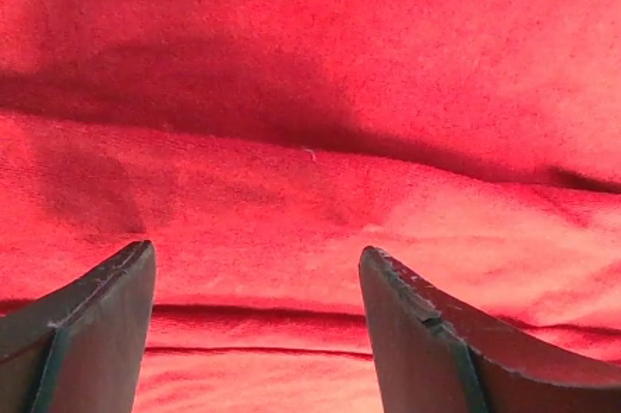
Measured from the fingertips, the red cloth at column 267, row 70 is 5.1 cm away.
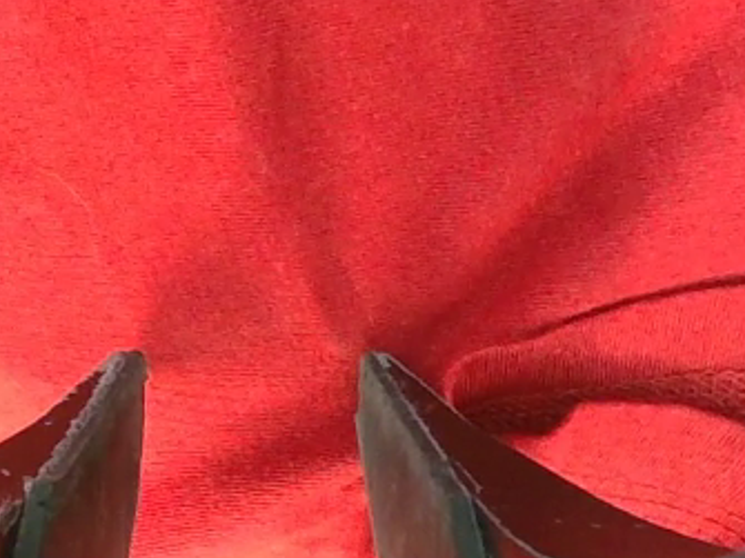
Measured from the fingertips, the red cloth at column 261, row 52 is 5.4 cm away.
